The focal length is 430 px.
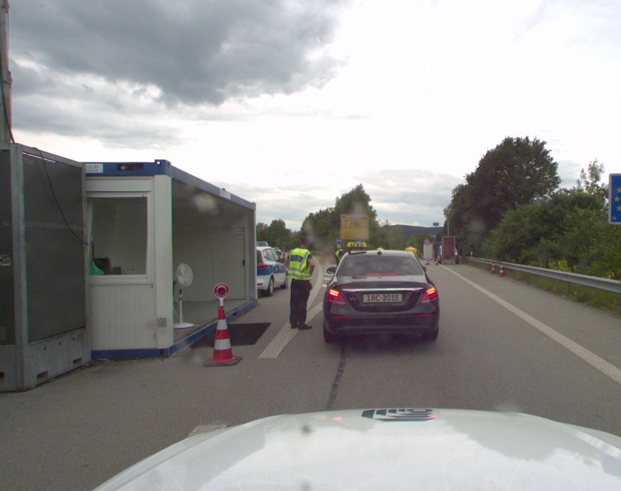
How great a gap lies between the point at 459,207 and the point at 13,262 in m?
57.4

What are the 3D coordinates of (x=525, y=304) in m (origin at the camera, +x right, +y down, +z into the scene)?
(5.59, 1.52, 10.42)

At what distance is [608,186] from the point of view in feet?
37.7

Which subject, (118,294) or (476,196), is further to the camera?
(476,196)

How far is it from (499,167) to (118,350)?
126ft

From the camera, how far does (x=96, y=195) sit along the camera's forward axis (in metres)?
6.88

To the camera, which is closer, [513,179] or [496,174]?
[513,179]

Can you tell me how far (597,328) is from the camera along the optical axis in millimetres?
7059

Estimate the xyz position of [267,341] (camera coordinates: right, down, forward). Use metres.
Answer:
(-0.64, 1.57, 7.46)

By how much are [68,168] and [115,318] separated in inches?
82.7

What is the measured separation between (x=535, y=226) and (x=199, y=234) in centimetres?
1740

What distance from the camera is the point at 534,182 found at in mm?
37198

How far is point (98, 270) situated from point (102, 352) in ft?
3.90

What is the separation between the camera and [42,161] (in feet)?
19.3

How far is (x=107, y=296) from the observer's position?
685 centimetres

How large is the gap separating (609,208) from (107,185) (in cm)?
1268

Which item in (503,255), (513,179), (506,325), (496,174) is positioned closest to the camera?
(506,325)

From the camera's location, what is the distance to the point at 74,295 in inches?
254

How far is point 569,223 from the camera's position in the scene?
2053cm

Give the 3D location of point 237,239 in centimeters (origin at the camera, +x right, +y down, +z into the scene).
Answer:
(-188, -15, 1277)

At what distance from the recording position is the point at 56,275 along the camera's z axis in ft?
19.8

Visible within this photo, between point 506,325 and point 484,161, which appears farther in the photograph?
point 484,161

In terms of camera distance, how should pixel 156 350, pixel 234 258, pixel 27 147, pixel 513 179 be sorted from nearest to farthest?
pixel 27 147 → pixel 156 350 → pixel 234 258 → pixel 513 179
